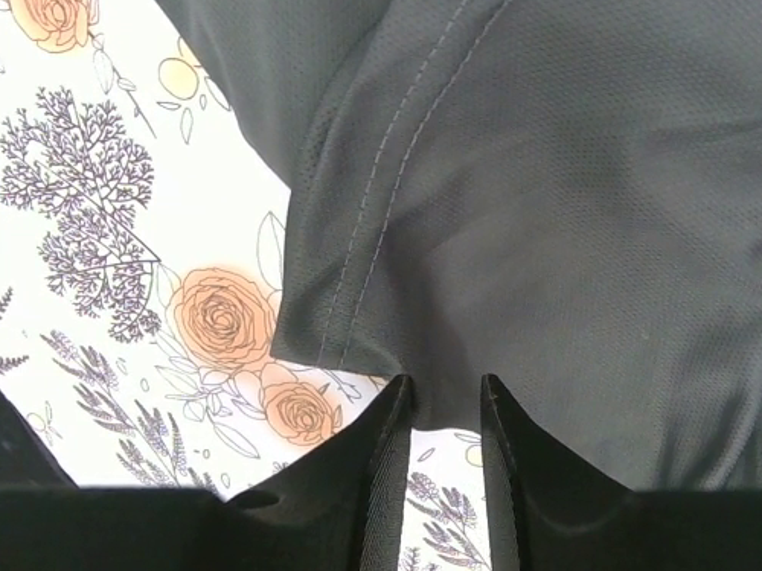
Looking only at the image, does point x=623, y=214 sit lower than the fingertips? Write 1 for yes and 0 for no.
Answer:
0
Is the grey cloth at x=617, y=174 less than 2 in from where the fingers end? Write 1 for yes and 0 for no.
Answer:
0
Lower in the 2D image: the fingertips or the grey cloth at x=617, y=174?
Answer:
the fingertips
